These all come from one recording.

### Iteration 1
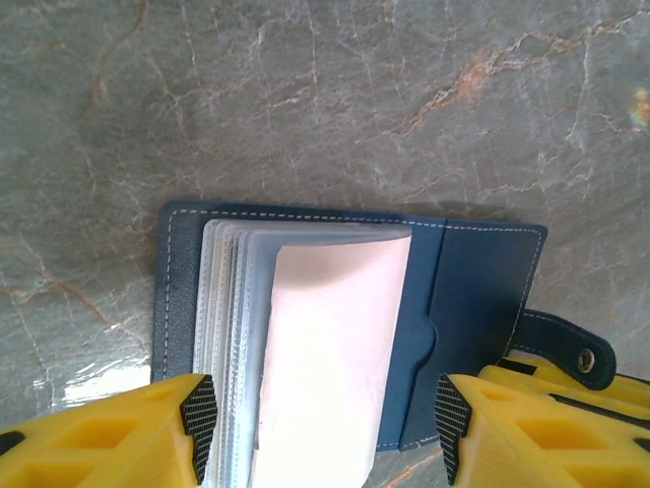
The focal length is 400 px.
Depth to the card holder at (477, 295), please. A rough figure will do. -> Around 17 centimeters.

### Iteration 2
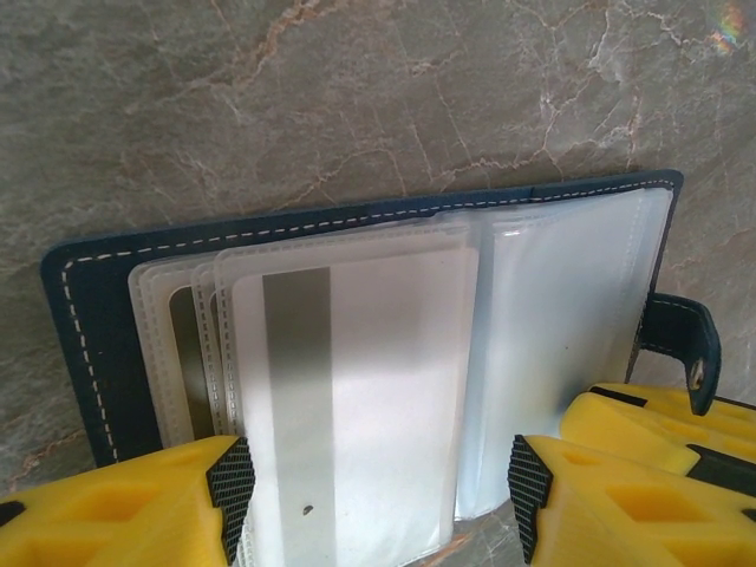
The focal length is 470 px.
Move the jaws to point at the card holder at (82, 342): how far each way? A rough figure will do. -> Slide 5 centimeters left and 3 centimeters up.
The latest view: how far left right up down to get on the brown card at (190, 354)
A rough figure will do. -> Correction is 3 centimeters left and 2 centimeters up.

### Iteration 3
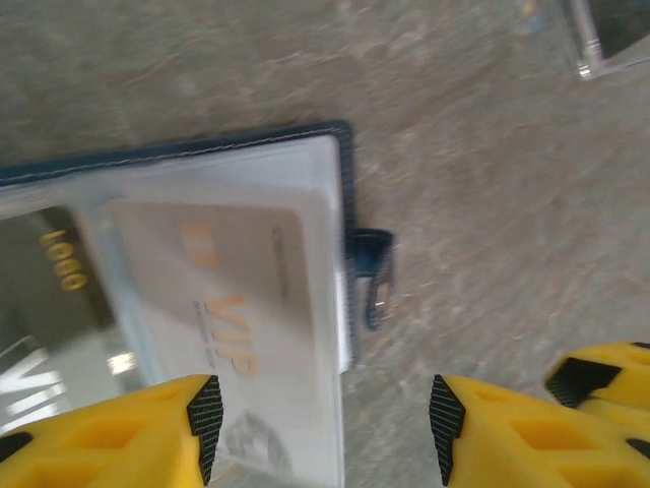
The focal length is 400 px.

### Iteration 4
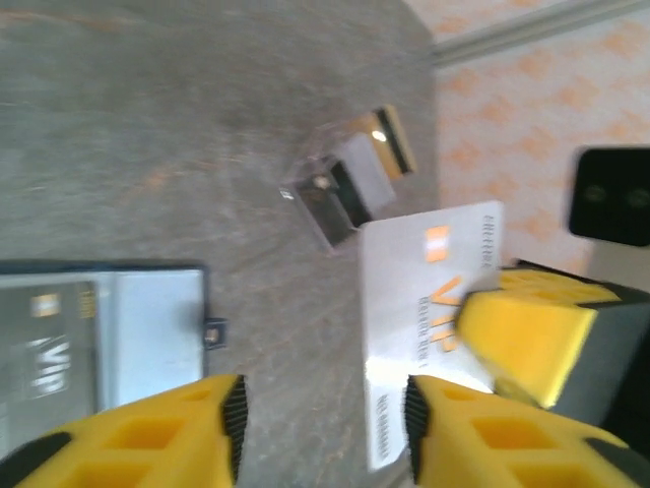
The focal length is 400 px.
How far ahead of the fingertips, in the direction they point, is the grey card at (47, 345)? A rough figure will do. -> Roughly 10 centimeters ahead of the tips.
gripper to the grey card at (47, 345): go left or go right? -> Left, as far as I can tell.

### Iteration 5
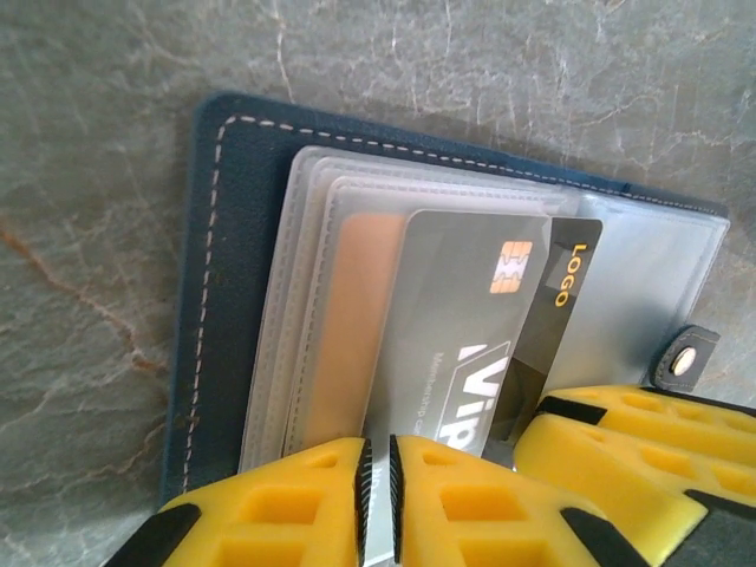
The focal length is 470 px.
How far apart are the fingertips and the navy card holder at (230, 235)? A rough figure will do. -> My estimate: 5 centimeters.
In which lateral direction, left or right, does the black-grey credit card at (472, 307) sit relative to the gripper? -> Right, judging by the image.
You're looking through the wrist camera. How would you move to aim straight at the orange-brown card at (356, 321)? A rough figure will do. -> Roughly 0 centimeters left and 3 centimeters up.

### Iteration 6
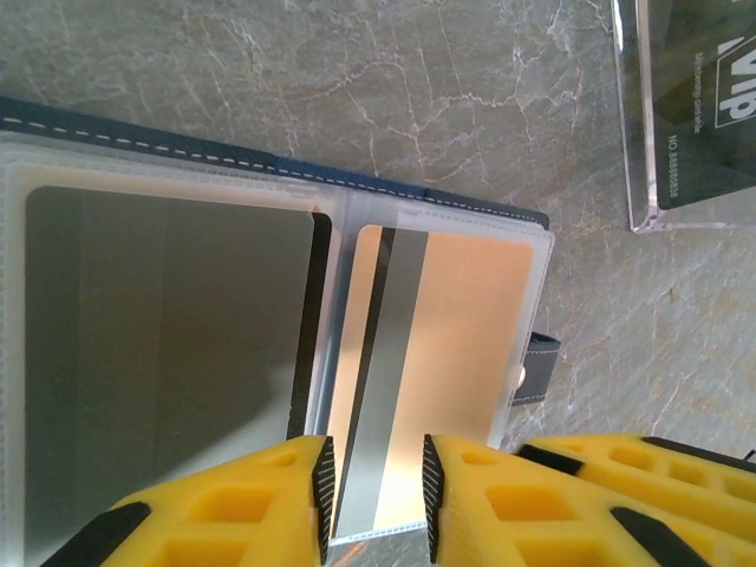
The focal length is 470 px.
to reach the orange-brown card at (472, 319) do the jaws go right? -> Yes
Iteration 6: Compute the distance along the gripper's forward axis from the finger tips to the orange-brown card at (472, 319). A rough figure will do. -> The orange-brown card at (472, 319) is 4 centimeters ahead.
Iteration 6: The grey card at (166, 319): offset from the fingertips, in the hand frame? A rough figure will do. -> About 4 centimeters left, 3 centimeters up and 0 centimeters forward.
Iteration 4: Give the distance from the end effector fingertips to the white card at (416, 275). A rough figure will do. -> It's 5 centimeters.
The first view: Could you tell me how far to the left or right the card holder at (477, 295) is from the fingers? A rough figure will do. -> Something like 6 centimeters right.
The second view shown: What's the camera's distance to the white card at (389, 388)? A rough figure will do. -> 11 centimeters from the camera.
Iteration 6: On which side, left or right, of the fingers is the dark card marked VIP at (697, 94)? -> Right.
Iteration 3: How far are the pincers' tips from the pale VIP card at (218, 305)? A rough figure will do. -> 3 centimeters in a straight line.
